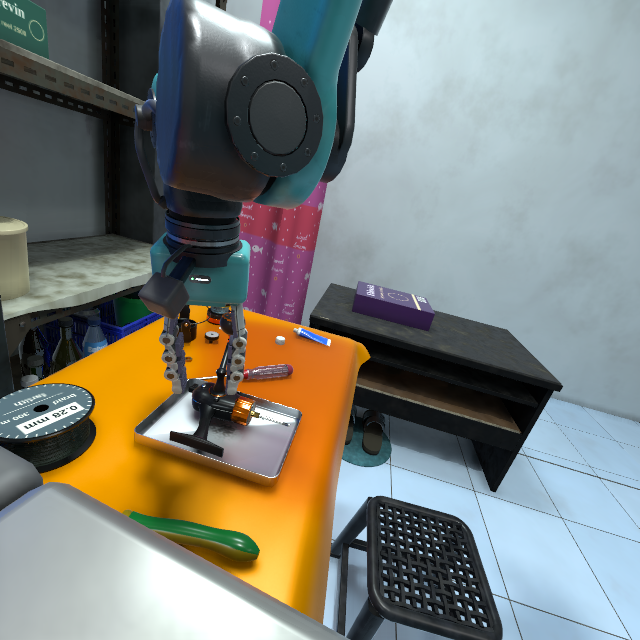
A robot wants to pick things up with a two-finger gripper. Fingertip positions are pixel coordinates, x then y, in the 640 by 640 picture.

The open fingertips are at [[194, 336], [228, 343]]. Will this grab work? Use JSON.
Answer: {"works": false, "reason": "blocked"}

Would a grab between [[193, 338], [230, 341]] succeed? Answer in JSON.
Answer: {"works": false, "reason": "blocked"}

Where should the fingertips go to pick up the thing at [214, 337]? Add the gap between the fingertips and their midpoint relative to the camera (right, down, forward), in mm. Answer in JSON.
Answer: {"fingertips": [[201, 332], [222, 347]], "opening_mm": 69, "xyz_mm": [-214, 40, 646]}

